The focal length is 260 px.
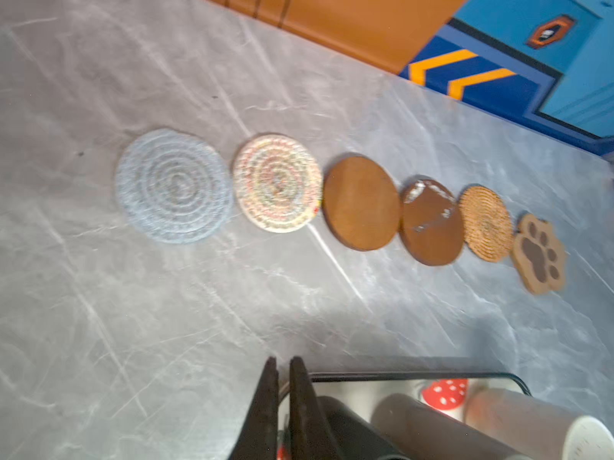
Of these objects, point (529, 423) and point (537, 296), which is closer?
point (529, 423)

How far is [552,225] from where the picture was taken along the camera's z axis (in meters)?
0.483

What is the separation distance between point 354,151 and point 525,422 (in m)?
0.319

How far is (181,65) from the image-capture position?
0.879 ft

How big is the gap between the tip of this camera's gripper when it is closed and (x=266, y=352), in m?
0.172

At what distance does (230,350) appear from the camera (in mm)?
239

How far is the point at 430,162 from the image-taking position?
39.3 cm

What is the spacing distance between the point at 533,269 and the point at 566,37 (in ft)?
0.997

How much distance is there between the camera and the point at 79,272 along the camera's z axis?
0.662 feet

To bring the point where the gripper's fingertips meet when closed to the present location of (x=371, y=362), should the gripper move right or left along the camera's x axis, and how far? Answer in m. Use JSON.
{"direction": "right", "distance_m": 0.079}

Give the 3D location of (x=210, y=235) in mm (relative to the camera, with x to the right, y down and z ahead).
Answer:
(-97, 5, 249)

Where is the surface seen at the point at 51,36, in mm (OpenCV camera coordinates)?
(-244, -173, 222)

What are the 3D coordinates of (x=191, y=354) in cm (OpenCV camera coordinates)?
(-10.4, 10.4, 22.5)

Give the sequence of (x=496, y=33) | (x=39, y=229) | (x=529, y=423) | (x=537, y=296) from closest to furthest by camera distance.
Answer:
(x=39, y=229) → (x=529, y=423) → (x=496, y=33) → (x=537, y=296)

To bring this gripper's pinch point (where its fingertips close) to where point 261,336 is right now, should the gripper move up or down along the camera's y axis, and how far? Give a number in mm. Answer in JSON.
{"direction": "down", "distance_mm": 48}

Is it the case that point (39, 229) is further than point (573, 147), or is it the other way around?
point (573, 147)

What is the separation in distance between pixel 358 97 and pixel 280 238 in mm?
222

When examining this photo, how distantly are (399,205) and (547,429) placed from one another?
240 mm

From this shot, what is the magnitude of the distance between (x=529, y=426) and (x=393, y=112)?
0.365m

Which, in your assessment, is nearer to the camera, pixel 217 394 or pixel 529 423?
pixel 217 394

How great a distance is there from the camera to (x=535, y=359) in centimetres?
40.1

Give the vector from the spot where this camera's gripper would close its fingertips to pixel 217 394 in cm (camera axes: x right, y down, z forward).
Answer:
(-7.2, 8.9, 13.4)

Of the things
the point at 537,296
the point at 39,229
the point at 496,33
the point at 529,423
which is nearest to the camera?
the point at 39,229

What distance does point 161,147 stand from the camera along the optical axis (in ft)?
0.799

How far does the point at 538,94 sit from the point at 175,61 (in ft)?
1.891

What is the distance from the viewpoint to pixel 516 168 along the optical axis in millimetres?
475

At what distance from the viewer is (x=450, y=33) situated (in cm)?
36.8
